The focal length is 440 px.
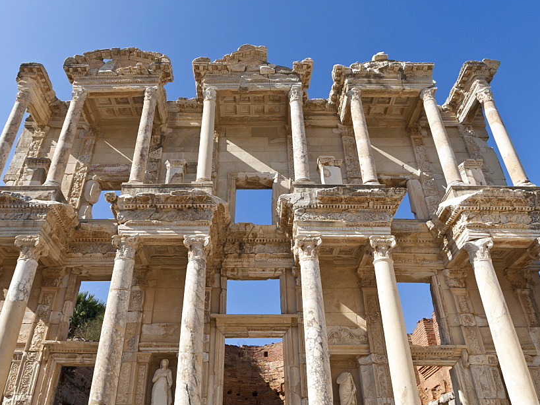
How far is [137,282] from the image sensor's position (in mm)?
13736

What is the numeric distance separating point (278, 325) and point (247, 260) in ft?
7.35

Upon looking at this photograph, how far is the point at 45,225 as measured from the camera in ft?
40.4

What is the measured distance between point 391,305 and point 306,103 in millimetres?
9220

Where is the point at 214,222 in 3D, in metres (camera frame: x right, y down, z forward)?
(-1.60, 0.58, 12.72)

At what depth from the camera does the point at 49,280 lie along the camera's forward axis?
13.6 metres

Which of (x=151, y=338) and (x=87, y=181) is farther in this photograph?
(x=87, y=181)

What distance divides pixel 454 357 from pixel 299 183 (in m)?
6.61

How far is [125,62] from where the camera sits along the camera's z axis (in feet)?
54.7

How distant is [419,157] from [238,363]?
41.7 ft

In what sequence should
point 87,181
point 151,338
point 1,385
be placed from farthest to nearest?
point 87,181 > point 151,338 > point 1,385

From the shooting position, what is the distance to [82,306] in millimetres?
26038

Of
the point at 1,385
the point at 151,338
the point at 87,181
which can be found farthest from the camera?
the point at 87,181

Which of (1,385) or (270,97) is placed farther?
(270,97)

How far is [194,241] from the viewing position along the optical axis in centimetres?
1191

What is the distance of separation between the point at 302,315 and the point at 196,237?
158 inches

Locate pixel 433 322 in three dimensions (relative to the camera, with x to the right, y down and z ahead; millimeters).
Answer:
(6747, 4977, 18631)

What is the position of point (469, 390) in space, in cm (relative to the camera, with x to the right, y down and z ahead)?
(546, 513, 1236)

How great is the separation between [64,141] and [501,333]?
13.9m

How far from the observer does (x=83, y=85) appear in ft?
52.6

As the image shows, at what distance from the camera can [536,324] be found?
536 inches

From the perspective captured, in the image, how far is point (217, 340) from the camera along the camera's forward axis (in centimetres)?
1290

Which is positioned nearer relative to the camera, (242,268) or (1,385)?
(1,385)
